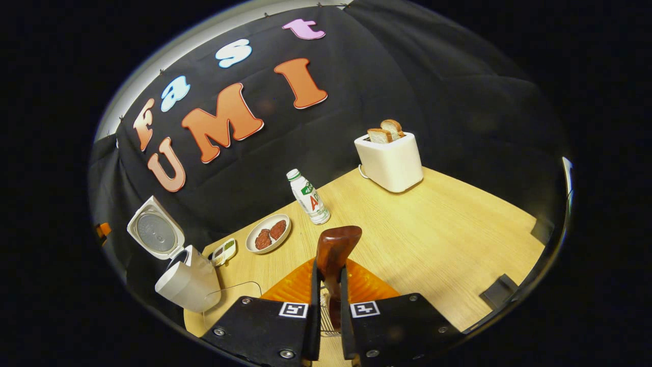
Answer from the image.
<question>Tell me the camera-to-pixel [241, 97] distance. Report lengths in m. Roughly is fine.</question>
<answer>It's about 0.56 m away.</answer>
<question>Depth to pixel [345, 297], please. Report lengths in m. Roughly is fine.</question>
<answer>Somewhere near 0.08 m.</answer>
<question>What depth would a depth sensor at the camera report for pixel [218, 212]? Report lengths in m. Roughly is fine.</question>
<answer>0.77 m, roughly.</answer>
